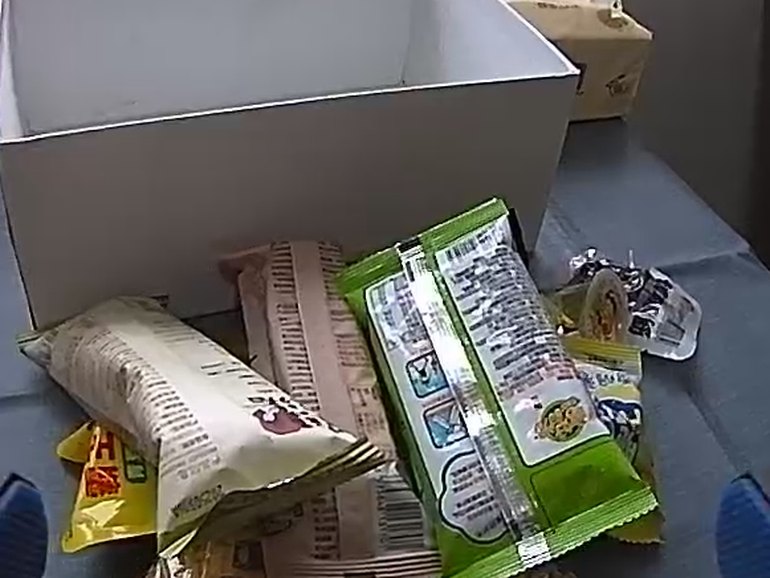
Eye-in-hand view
- To reach the long green packet at (516, 462) from the image centre, should the gripper move away from or towards the image's left edge?
= away from
- If an object at the centre and the long green packet at (516, 462) were listed from left to right, would the long green packet at (516, 462) be listed before or after the centre object?
= after
